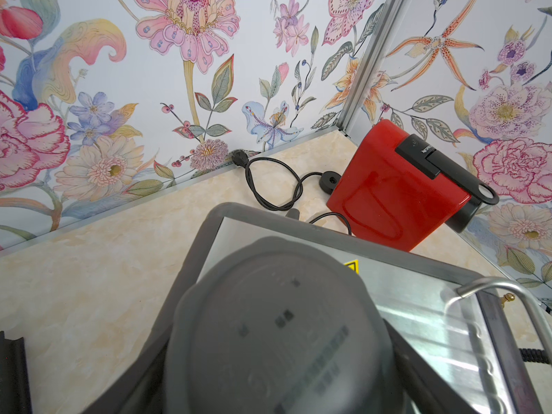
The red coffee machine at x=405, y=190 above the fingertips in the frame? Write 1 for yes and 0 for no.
1
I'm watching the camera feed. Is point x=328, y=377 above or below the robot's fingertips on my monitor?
below
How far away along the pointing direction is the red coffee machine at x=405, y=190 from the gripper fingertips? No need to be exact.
11 in
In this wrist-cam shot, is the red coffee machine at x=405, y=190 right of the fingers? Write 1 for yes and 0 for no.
1
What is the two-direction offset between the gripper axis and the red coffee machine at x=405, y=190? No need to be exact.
8 in to the right / 3 in down
